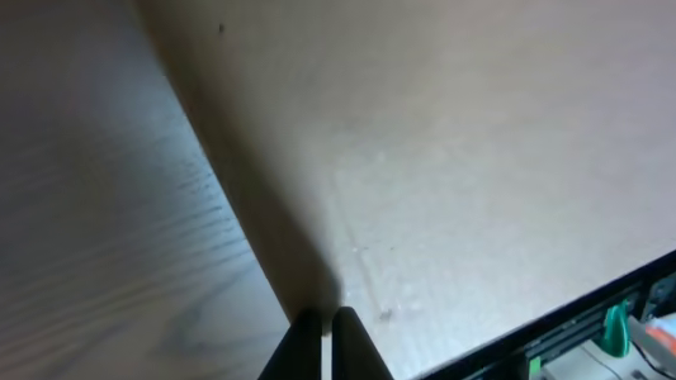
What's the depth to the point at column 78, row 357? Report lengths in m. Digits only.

0.212

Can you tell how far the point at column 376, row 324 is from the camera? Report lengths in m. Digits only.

0.107

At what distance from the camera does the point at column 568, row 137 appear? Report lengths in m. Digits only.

0.106

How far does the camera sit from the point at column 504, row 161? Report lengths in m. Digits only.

0.104

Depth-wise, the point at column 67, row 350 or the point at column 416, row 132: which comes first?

point at column 416, row 132

